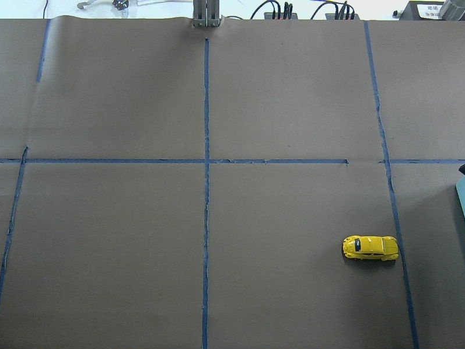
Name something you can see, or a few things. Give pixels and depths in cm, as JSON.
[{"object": "silver metal cylinder", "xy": [450, 10], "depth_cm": 107.7}, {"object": "grey aluminium frame post", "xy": [206, 13], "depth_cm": 99.1}]
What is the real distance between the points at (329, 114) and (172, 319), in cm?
57.4
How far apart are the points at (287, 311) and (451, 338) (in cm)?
31.0
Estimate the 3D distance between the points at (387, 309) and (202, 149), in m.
0.502
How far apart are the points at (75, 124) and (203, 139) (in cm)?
29.5
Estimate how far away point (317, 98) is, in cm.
96.1
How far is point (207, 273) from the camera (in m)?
0.811
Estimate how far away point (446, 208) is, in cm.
86.1
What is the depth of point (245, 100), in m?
0.956
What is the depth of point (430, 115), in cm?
94.2
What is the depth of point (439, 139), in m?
0.926
